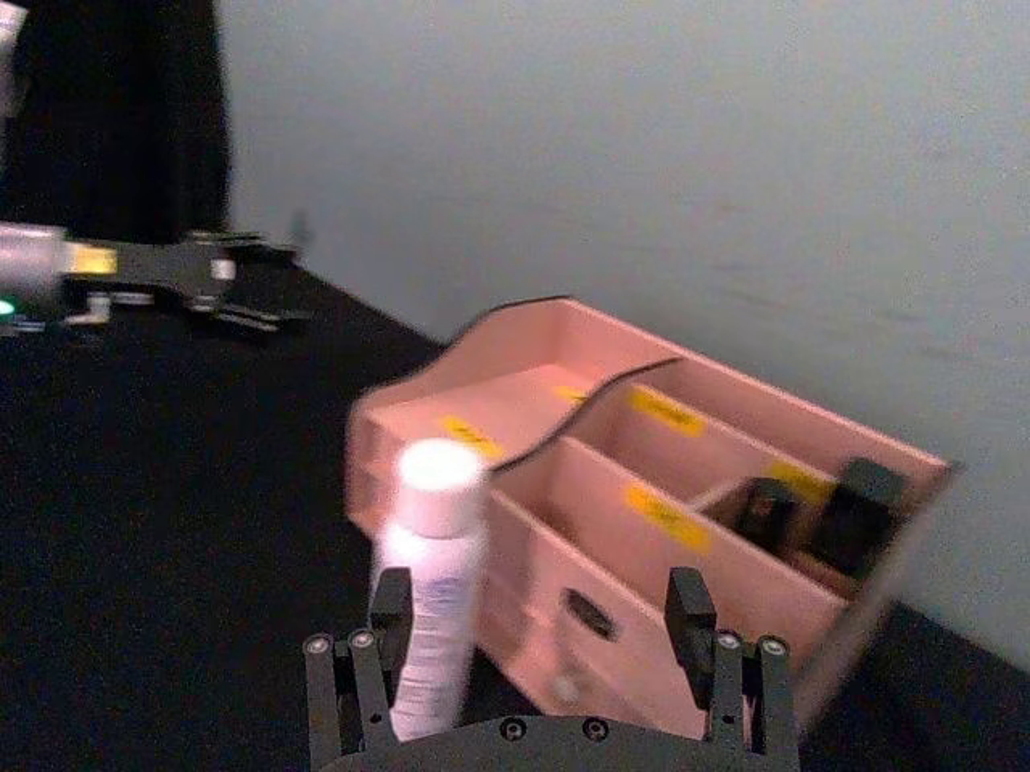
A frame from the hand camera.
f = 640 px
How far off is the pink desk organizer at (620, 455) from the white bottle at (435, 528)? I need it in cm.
19.6

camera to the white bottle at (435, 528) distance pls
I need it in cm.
24.1

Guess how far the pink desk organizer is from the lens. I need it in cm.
41.0

